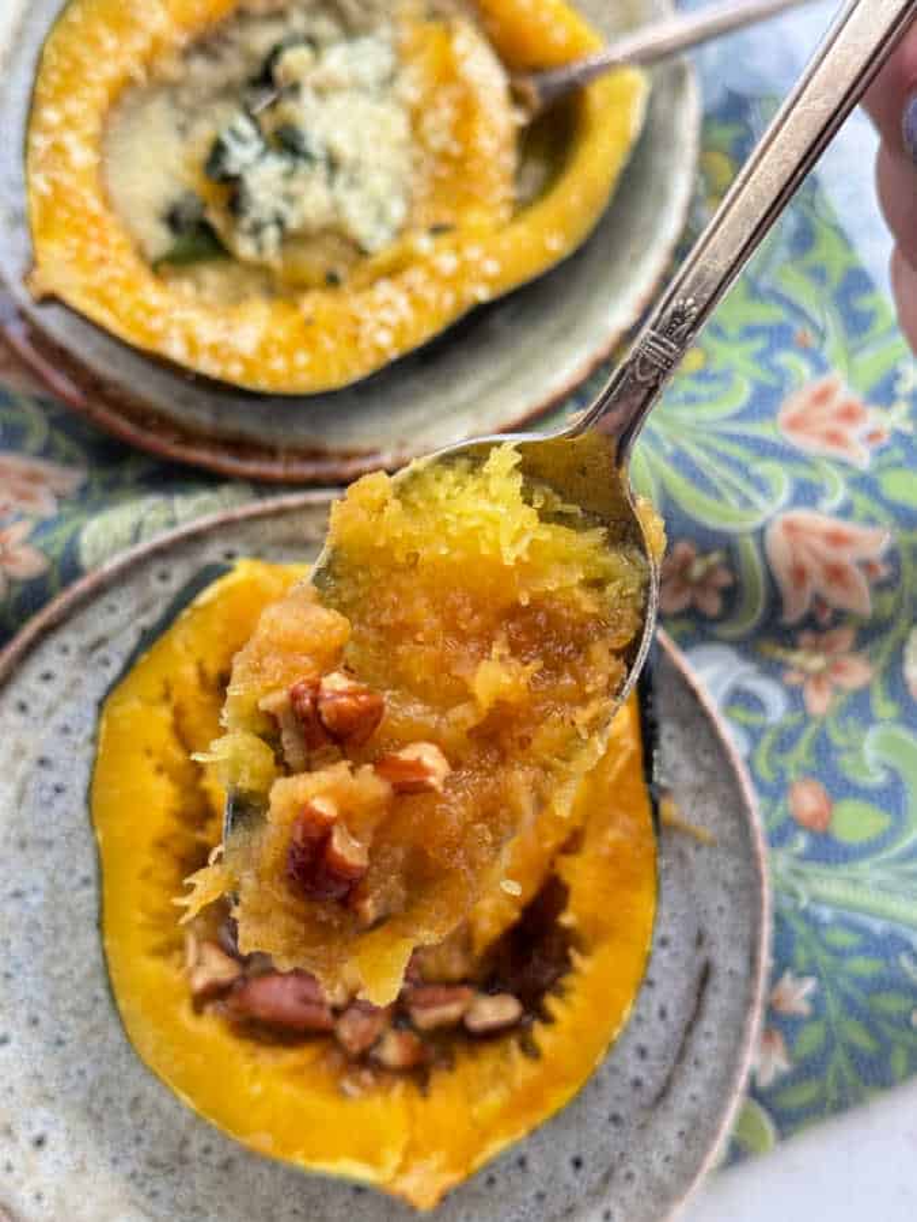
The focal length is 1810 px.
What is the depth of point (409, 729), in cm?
30.9
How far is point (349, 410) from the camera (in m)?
0.409
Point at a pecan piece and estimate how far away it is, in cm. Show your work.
Position in the image: (283, 1002)
Endpoints: (230, 994), (330, 1010)
Size in pixels = sqrt((330 - 230)^2 + (1010 - 994)^2) = 101 px
Real size ≈ 2.0 cm
Distance from the camera = focal length * real size / size in pixels = 1810 * 2.0 / 101 = 35.8 cm
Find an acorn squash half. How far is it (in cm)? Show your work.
Position in the image: (309, 1071)
Endpoints: (97, 756), (569, 1099)
Size in pixels = sqrt((569 - 97)^2 + (1099 - 756)^2) = 583 px
Real size ≈ 11.3 cm
Distance from the camera = focal length * real size / size in pixels = 1810 * 11.3 / 583 = 35.1 cm
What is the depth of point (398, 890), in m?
0.306
